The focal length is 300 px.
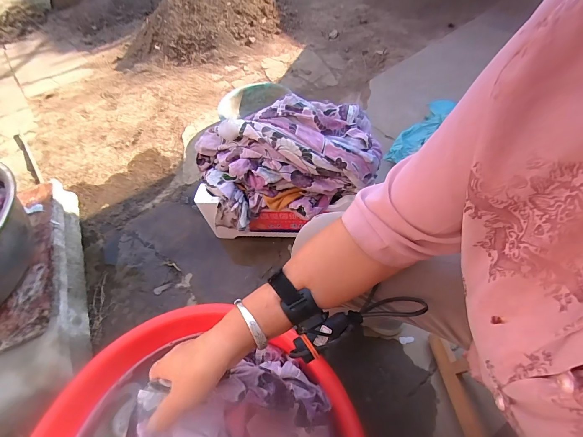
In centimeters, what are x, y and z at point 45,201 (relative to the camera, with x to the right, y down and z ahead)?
(-82.1, -5.8, 99.0)

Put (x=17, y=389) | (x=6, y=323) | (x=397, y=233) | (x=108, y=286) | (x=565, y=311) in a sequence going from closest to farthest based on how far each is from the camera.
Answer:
(x=565, y=311) < (x=397, y=233) < (x=17, y=389) < (x=6, y=323) < (x=108, y=286)

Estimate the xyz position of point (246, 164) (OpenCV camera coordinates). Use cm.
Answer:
(-12.2, -14.4, 79.6)

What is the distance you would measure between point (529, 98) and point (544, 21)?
39 millimetres

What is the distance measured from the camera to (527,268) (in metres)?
0.225

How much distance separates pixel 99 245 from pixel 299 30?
155.4cm

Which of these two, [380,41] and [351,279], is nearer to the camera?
[351,279]

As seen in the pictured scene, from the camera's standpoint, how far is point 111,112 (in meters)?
1.495

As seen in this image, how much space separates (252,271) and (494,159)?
2.614 ft

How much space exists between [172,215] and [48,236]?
36.4cm

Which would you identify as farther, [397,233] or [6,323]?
[6,323]

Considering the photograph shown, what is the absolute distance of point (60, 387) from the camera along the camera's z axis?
673 mm

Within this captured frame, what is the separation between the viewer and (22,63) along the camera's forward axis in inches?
70.92

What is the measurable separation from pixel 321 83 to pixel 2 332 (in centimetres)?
145.9

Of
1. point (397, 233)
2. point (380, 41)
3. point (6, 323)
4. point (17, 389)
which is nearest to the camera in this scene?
point (397, 233)

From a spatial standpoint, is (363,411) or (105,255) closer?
(363,411)

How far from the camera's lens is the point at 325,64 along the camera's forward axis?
151.8 centimetres

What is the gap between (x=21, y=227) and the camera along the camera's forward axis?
80.1 cm

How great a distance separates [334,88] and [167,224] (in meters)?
1.009

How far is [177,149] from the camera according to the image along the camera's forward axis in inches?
51.26

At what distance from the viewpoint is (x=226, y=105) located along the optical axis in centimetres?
131.2

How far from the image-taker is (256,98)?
53.34 inches

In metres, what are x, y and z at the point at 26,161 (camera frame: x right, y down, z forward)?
(-1.186, -0.254, 1.328)
